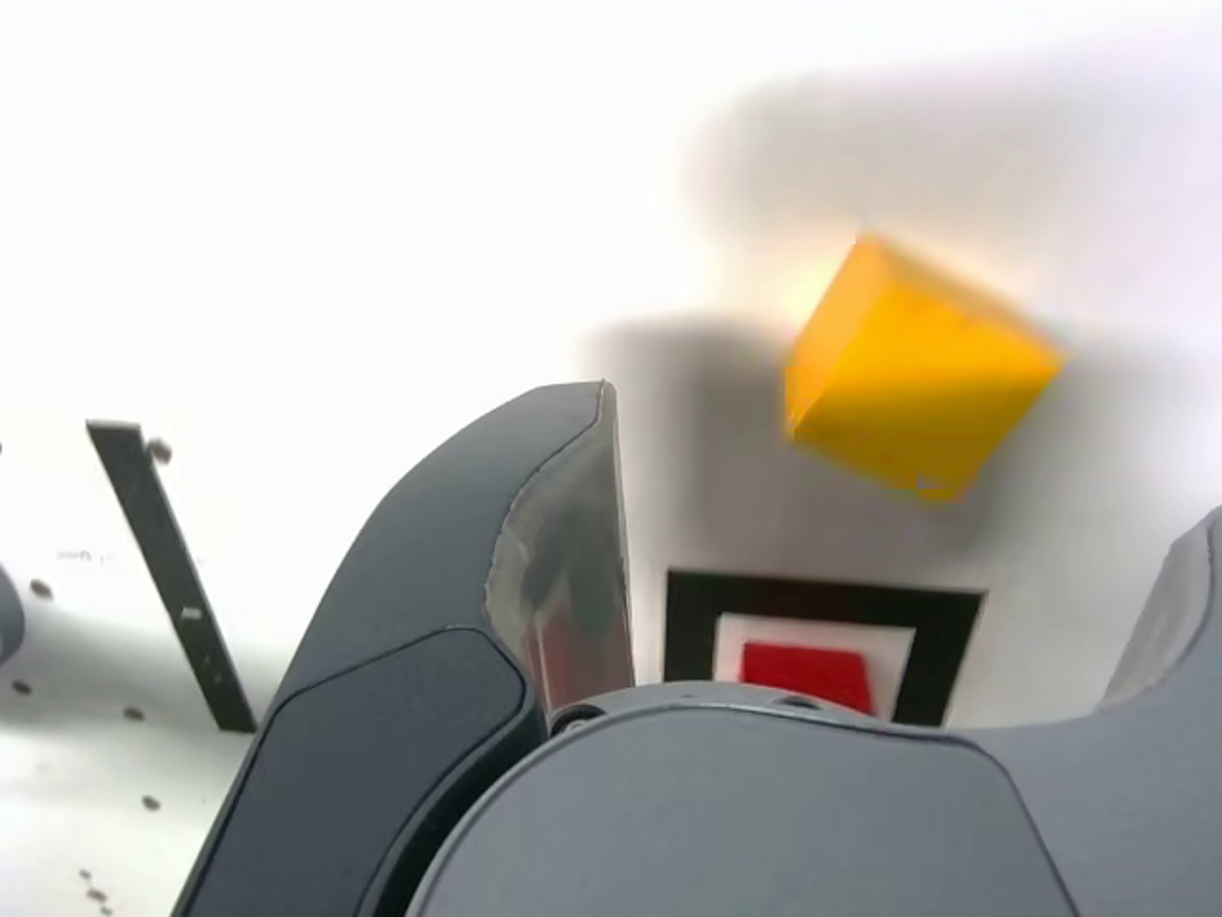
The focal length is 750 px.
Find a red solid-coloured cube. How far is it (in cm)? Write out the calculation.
Location: (833, 677)
Endpoints: (744, 652), (867, 684)
Size in the image = sqrt((867 - 744)^2 + (684 - 652)^2) = 127 px
Physical size ≈ 4.2 cm
Distance from the camera = focal length * physical size / size in the image = 750 * 4.2 / 127 = 24.8 cm
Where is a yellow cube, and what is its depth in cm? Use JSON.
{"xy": [913, 371], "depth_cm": 15.1}
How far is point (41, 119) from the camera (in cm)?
19.2
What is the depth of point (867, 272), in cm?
16.0
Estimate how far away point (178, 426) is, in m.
0.237
